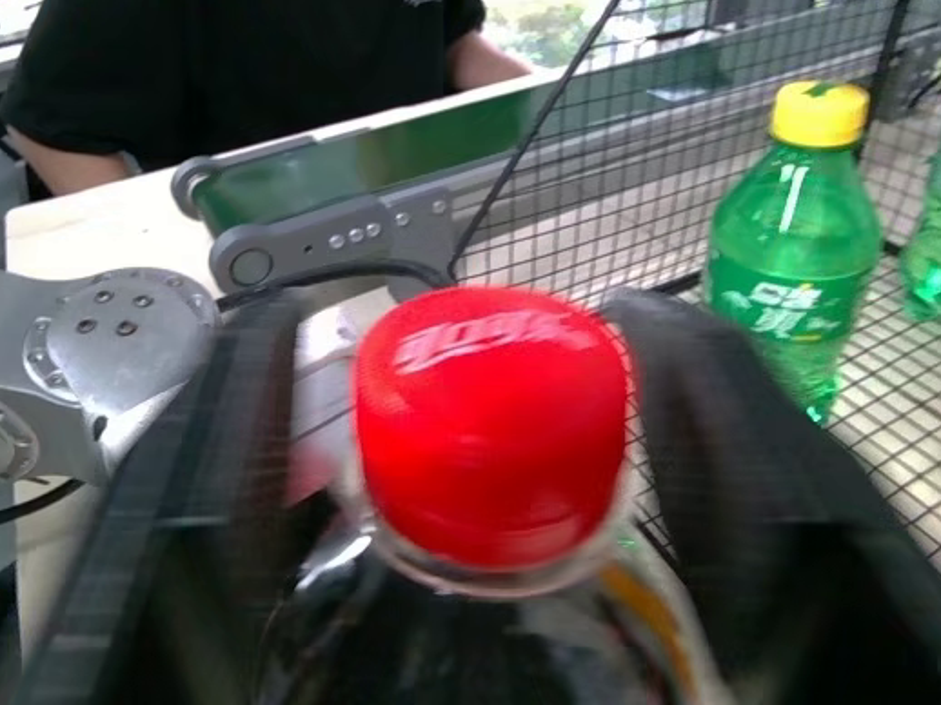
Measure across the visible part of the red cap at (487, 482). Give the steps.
Actual size ≈ 3.3 cm
Endpoints: (481, 596), (499, 288)
Apparent size = √((499 - 481)² + (596 - 288)²) = 309 px
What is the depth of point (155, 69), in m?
0.716
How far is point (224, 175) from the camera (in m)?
0.428
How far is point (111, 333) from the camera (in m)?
0.215
